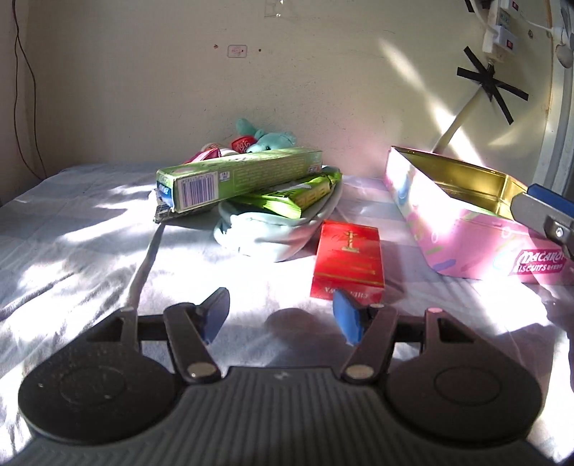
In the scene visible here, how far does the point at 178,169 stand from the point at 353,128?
13.47 inches

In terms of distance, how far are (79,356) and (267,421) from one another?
0.054 meters

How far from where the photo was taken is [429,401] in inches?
1.73

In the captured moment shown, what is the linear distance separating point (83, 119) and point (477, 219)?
2.267ft

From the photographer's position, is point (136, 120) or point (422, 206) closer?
point (422, 206)

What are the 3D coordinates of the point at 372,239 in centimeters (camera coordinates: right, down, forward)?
(8.5, 0.8, 23.4)

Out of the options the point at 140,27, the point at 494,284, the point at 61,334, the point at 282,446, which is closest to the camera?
the point at 282,446

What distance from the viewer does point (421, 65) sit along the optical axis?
0.372 meters

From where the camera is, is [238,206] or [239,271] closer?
[239,271]

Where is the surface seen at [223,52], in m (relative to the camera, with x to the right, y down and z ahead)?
(-0.097, -0.308, 0.381)

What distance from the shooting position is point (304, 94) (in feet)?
1.382

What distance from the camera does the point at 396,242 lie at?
277 mm

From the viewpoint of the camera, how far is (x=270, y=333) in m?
0.170

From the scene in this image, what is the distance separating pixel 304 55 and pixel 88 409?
19.27 inches

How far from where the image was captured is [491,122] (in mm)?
408

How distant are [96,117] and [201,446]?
610 mm

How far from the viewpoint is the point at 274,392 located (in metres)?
0.053

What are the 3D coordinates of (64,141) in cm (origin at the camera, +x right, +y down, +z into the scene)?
(-50.4, -20.9, 45.0)

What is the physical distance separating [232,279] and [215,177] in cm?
9.0

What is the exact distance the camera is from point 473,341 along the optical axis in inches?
2.53

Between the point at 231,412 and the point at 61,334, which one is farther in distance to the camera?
the point at 61,334

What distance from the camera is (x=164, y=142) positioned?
1.535 ft

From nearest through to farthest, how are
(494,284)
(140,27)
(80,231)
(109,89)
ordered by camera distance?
(494,284) → (80,231) → (140,27) → (109,89)
